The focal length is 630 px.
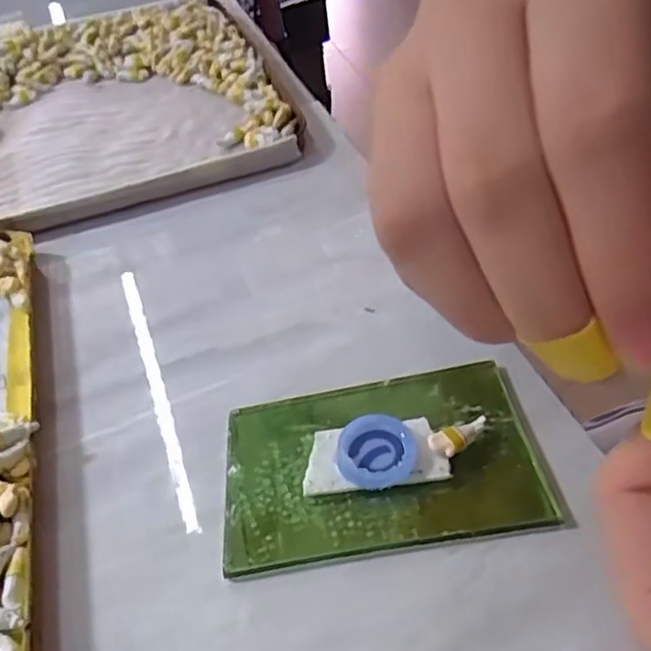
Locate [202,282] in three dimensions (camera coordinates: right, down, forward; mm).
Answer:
(-55, -18, 293)

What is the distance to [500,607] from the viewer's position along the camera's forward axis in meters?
0.174

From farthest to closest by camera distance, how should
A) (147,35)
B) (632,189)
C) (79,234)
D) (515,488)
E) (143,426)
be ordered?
(147,35), (79,234), (143,426), (515,488), (632,189)

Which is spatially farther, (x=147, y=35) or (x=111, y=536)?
(x=147, y=35)

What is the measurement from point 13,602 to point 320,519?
0.091 meters

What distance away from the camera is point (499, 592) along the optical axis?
0.579ft

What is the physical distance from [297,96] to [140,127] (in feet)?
0.313

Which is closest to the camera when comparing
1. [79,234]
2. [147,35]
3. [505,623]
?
[505,623]

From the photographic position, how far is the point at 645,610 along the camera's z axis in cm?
13.3

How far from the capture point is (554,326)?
11.2cm

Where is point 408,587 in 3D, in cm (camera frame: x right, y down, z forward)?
(2.5, 7.9, 18.2)

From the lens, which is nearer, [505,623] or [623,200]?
[623,200]

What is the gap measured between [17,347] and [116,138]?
0.544 feet

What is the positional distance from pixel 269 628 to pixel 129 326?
14.7 centimetres

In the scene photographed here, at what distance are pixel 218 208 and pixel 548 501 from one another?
0.727ft

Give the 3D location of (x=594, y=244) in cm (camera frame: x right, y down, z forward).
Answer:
(4.4, -1.3, 10.3)

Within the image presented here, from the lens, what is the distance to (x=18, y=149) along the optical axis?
38.4 centimetres

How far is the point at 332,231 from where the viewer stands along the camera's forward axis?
309 millimetres

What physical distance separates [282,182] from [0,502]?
0.691ft

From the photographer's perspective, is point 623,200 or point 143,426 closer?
point 623,200

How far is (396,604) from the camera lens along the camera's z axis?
17.9 cm

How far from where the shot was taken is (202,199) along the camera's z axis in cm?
34.0

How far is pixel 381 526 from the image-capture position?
191mm
